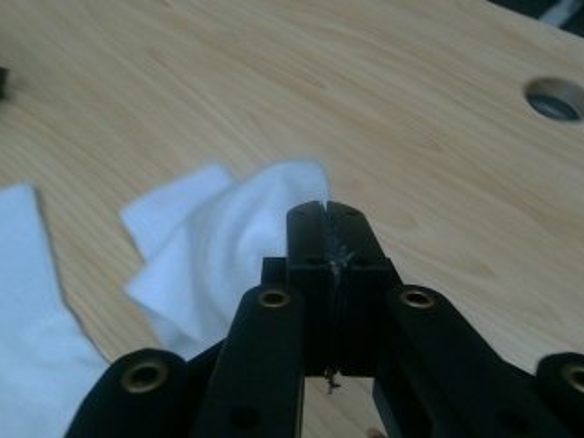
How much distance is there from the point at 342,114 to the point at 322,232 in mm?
216

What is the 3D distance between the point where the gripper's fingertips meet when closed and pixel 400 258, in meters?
0.13

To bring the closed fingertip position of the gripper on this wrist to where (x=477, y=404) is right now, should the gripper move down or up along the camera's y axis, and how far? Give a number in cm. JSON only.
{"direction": "down", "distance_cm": 1.7}

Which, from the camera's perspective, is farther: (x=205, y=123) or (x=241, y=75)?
(x=241, y=75)

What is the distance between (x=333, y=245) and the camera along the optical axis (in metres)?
0.09

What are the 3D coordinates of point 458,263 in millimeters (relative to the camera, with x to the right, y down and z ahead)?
(96, 26, 229)

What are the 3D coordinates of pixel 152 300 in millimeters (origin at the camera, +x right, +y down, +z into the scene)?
(-73, 42, 204)

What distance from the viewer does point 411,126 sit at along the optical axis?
28.5cm

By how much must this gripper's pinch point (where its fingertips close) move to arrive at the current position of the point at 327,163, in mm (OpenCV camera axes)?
(18, -44, 154)

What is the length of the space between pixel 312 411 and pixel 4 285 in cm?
18.0

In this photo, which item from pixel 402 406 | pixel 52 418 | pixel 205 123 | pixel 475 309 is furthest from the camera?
pixel 205 123

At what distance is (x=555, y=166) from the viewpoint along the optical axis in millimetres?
268

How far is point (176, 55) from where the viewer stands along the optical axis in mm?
325

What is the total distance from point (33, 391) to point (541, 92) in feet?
1.27

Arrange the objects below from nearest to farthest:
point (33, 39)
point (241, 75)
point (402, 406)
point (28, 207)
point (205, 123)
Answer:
point (402, 406) → point (28, 207) → point (205, 123) → point (241, 75) → point (33, 39)

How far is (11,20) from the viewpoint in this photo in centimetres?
35.1

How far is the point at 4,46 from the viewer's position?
332 millimetres

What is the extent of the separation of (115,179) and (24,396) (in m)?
0.13

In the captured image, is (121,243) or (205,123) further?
(205,123)

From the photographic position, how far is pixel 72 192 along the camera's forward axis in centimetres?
25.2

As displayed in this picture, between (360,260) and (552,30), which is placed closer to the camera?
(360,260)

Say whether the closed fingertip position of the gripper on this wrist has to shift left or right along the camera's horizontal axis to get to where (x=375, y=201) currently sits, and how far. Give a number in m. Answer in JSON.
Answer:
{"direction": "right", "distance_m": 0.046}

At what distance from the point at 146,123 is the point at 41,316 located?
0.15m

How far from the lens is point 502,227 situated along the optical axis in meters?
0.24

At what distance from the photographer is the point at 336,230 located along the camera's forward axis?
0.09 metres

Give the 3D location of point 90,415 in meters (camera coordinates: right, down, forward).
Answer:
(-0.026, 0.025, 0.050)

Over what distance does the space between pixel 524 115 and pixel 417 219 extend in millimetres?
130
